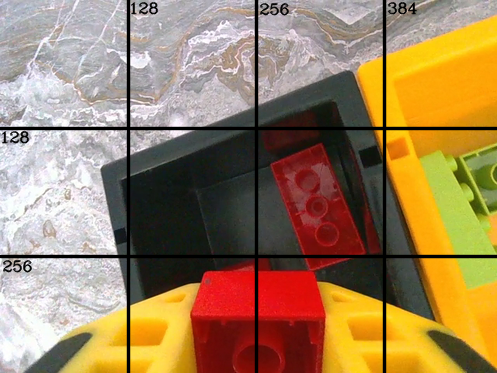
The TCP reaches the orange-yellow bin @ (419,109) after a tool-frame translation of 2.7 inches right, 1.8 inches up and 2.3 inches forward.
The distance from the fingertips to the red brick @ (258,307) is 0.9 inches.
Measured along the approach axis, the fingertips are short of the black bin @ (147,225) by 2.3 inches.
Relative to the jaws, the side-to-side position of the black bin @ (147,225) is 2.1 inches left.
